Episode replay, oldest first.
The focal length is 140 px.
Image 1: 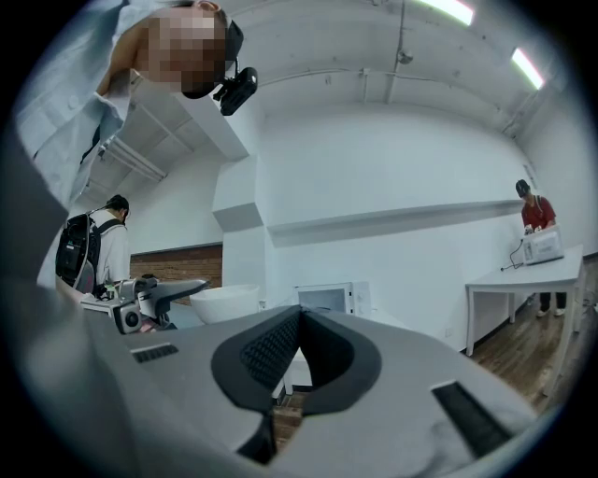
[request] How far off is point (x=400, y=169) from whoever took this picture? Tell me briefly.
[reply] About 39.9 in from the camera.
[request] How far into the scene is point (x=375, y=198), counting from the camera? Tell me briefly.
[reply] Maybe 39.1 in.
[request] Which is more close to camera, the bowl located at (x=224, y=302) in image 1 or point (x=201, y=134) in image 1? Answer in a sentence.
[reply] The closer one is the bowl located at (x=224, y=302) in image 1.
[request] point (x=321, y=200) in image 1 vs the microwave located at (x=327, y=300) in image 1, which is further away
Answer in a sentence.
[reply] Point (x=321, y=200) in image 1 is further.
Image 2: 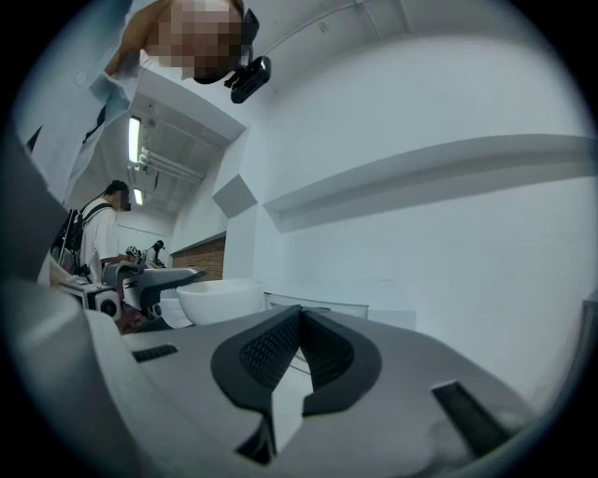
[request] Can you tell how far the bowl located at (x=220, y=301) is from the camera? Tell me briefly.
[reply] Roughly 4.1 in from the viewpoint.
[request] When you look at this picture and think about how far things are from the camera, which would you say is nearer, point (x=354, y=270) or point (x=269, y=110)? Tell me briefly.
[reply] Point (x=354, y=270), by the look of it.
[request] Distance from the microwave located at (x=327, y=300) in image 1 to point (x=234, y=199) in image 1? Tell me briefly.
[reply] Estimated: 38.3 in.
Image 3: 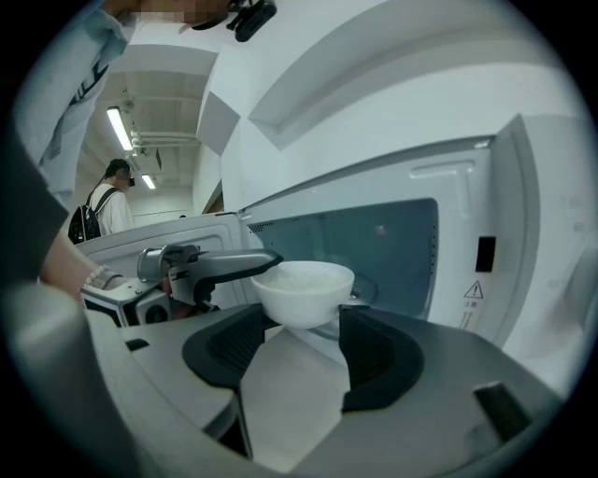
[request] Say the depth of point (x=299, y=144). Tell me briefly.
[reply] Maybe 20.2 in.
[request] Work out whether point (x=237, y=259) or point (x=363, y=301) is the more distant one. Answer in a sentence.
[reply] The more distant is point (x=363, y=301).
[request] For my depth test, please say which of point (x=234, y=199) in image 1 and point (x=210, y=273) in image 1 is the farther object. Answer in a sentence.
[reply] Point (x=210, y=273) in image 1 lies farther out.
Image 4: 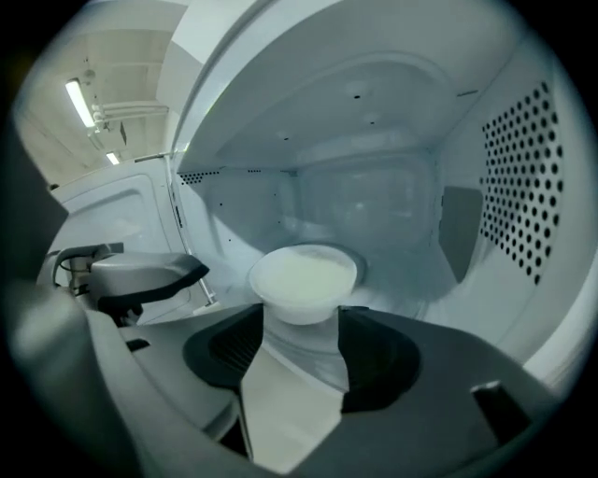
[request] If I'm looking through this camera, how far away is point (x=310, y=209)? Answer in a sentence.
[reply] The camera is 13.2 in from point (x=310, y=209).
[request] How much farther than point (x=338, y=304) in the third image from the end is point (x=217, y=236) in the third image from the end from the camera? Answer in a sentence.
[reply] Point (x=217, y=236) in the third image from the end is 38.9 in farther back.
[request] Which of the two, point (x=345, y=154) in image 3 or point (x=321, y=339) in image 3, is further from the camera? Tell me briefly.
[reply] Looks like point (x=345, y=154) in image 3.
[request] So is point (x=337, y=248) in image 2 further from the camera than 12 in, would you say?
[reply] yes
